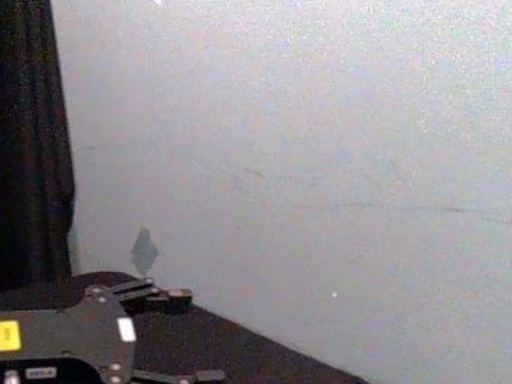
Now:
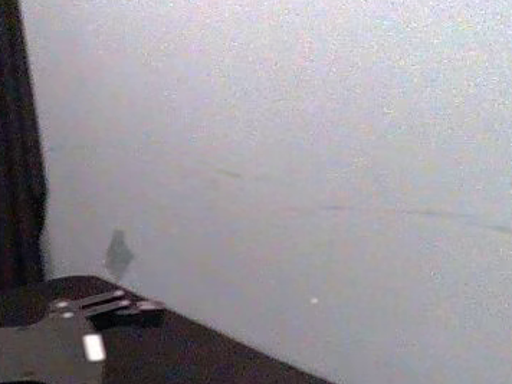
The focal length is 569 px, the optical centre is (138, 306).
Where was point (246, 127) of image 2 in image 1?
[269, 127]
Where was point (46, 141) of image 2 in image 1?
[75, 141]
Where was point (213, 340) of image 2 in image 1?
[235, 332]
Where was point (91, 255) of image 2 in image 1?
[117, 251]
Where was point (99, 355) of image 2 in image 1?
[131, 337]
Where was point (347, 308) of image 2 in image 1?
[364, 301]
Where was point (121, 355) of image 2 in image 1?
[146, 345]
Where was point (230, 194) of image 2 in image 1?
[253, 192]
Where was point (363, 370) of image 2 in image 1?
[379, 361]
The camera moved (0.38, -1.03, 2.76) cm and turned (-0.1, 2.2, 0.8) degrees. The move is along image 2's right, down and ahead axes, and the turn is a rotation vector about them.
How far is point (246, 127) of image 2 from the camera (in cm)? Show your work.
Same point in image 1: (269, 127)
Lens distortion: small
Corrected for the turn = (269, 127) rotated by (0.1, -2.2, -0.8) degrees = (244, 126)
Shift in x = 244 − 246 = -2 px, too small to triangulate
Depth ≈ 56.0 cm
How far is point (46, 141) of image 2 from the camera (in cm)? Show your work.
Same point in image 1: (75, 141)
Lens distortion: small
Corrected for the turn = (75, 141) rotated by (0.1, -2.2, -0.8) degrees = (50, 140)
Shift in x = 50 − 46 = 4 px, too small to triangulate
Depth ≈ 88.9 cm
